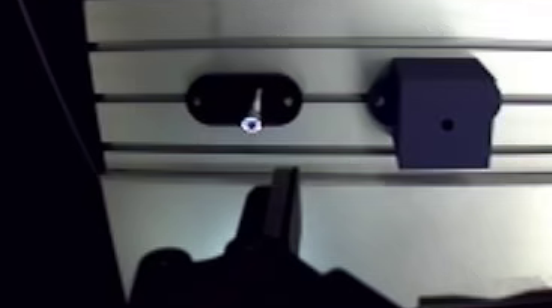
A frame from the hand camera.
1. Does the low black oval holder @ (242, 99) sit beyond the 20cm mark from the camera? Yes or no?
Yes.
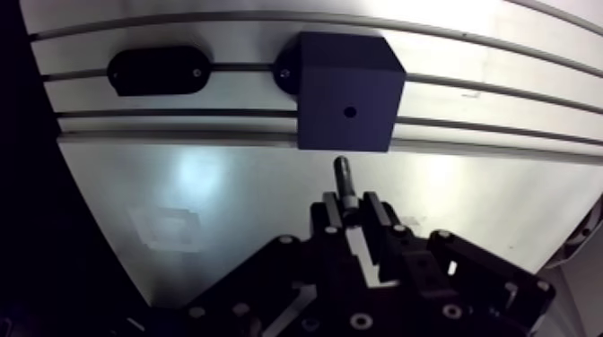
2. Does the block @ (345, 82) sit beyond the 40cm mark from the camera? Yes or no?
No.
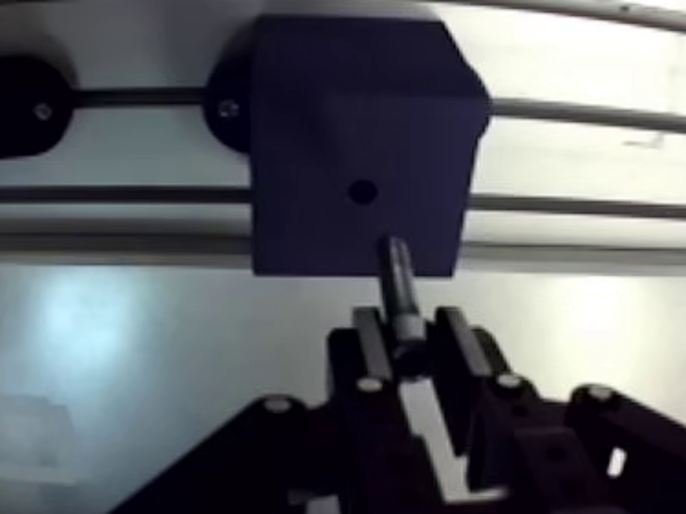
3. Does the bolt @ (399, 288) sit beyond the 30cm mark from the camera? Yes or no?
No.
